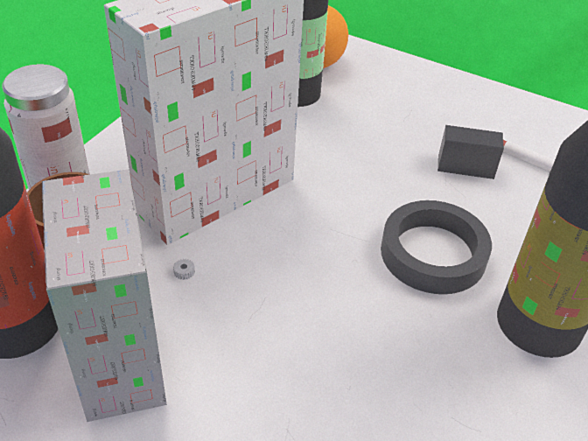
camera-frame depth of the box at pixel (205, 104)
Depth: 61.4cm.
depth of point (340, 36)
Depth: 88.1cm.
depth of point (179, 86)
Depth: 58.3cm.
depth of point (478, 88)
Depth: 90.9cm.
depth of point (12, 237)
Depth: 51.4cm.
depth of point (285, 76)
Depth: 66.3cm.
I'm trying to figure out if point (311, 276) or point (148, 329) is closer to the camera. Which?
Closer: point (148, 329)
